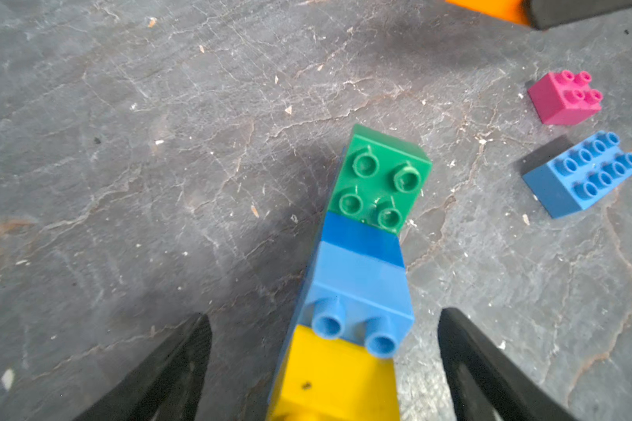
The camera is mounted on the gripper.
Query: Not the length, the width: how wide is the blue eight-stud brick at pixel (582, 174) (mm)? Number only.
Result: 35
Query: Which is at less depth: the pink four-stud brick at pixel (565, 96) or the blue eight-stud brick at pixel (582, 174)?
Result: blue eight-stud brick
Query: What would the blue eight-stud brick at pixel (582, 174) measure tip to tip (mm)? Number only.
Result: 67
